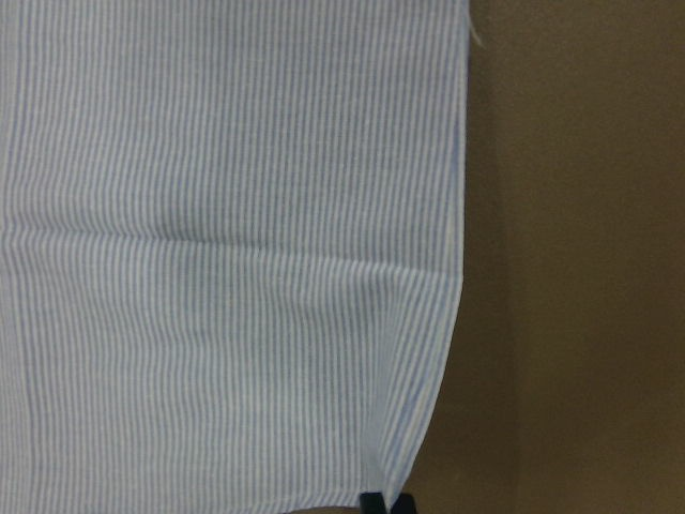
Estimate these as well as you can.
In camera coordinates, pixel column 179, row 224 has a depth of one hundred seventy-six millimetres.
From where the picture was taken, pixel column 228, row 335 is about one hundred seventy-six millimetres away.
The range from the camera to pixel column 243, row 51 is one hundred seventy-one millimetres.
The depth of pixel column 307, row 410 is one hundred seventy-six millimetres.
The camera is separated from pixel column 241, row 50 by one hundred seventy-one millimetres.
